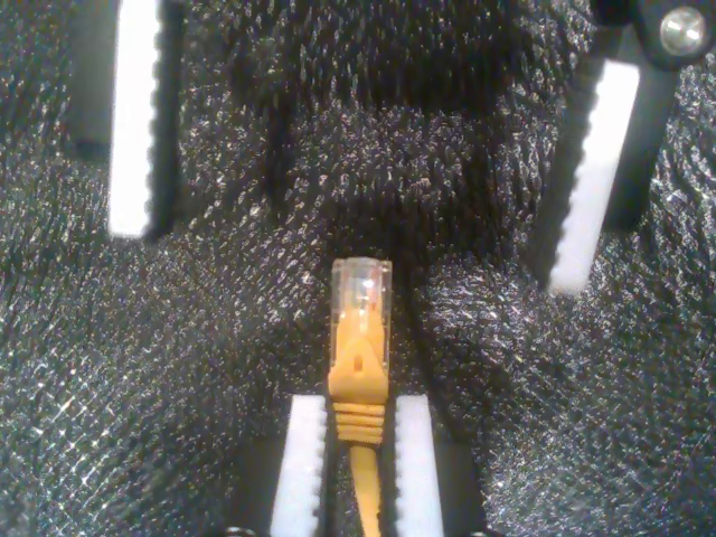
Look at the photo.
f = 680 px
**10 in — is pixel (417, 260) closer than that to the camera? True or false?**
False.

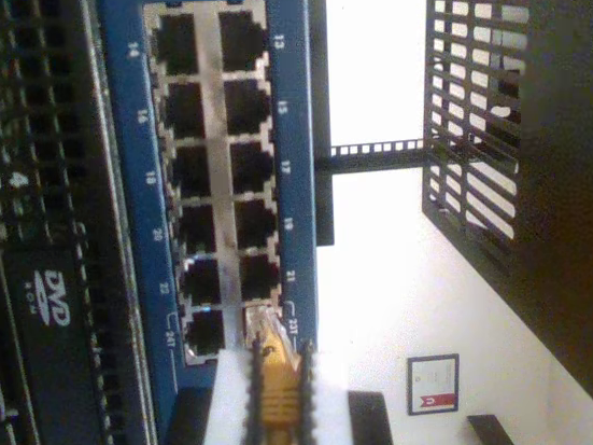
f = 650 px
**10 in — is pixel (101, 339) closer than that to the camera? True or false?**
True.

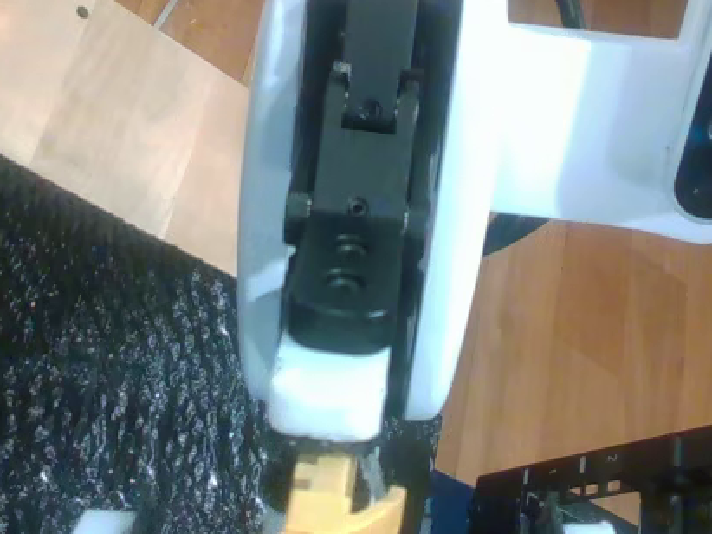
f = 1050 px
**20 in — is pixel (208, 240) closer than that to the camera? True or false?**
False.

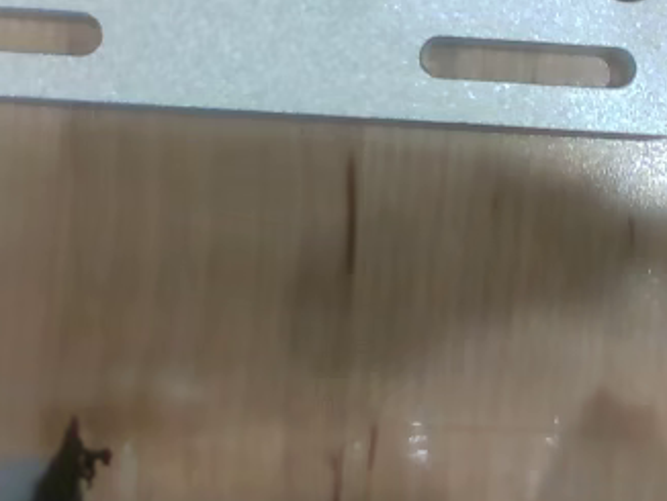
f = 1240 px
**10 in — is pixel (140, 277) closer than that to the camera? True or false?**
True.

